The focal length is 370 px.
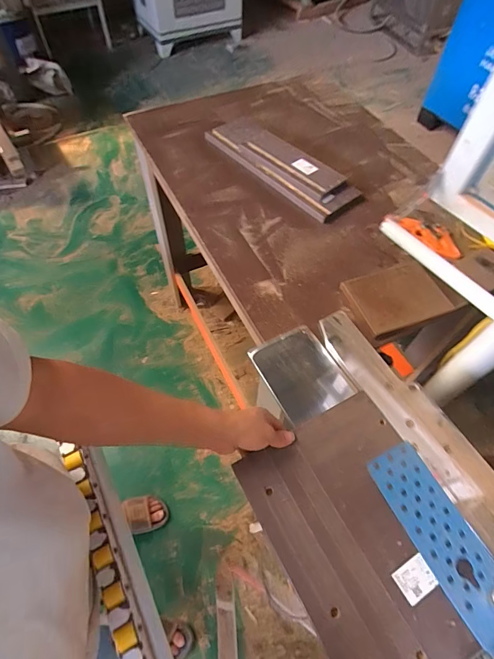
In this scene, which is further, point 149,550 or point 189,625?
point 149,550

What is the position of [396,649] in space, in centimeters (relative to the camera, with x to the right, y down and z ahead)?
(18.5, 39.6, 45.9)

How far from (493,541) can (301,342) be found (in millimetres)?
411

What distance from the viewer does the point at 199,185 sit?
971 mm

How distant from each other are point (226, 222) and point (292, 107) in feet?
1.875

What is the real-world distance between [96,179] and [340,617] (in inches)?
95.34

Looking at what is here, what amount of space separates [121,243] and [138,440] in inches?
66.91

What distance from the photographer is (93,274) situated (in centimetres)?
188.4

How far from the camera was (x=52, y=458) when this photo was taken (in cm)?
51.9

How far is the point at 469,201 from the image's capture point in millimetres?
517

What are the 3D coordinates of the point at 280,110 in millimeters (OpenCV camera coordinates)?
(105, -694, 1177)

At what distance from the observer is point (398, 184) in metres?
1.001

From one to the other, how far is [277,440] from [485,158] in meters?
0.483

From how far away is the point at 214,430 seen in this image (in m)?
0.515

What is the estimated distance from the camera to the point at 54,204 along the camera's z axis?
2087mm

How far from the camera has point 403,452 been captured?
20.84 inches

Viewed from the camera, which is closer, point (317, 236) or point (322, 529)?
point (322, 529)

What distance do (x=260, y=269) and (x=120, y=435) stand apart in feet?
1.570

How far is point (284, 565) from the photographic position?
51.8 centimetres

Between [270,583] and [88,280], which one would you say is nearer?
[270,583]

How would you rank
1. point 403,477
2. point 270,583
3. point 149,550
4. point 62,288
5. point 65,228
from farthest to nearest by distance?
point 65,228 → point 62,288 → point 149,550 → point 270,583 → point 403,477

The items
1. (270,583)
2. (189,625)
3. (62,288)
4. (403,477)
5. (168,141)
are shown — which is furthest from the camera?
(62,288)

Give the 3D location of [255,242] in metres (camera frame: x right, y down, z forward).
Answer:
(0.021, -0.204, 0.871)
